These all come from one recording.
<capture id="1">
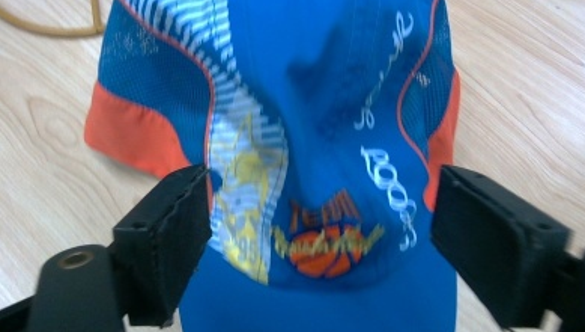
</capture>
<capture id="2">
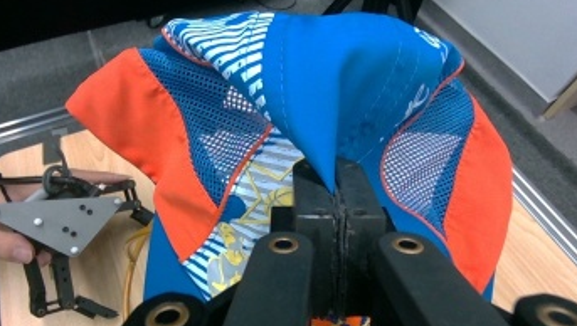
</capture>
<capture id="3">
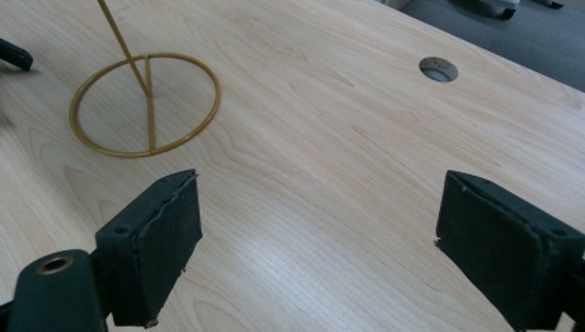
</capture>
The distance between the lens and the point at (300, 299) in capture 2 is 5.7 centimeters.
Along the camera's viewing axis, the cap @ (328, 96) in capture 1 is 11.3 centimeters out.
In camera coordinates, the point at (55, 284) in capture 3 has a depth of 5.5 centimeters.
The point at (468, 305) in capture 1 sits 18.1 centimeters from the camera.
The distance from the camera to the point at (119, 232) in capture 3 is 6.4 centimeters.
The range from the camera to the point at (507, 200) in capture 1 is 7.3 centimeters.
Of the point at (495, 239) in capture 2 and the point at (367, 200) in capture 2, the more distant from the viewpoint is the point at (495, 239) in capture 2.
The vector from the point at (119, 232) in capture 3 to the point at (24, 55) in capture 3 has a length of 40.5 centimeters.
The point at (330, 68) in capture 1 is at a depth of 10.8 centimeters.
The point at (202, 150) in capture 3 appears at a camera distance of 29.7 centimeters.
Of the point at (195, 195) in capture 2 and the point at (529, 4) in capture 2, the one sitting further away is the point at (529, 4) in capture 2.
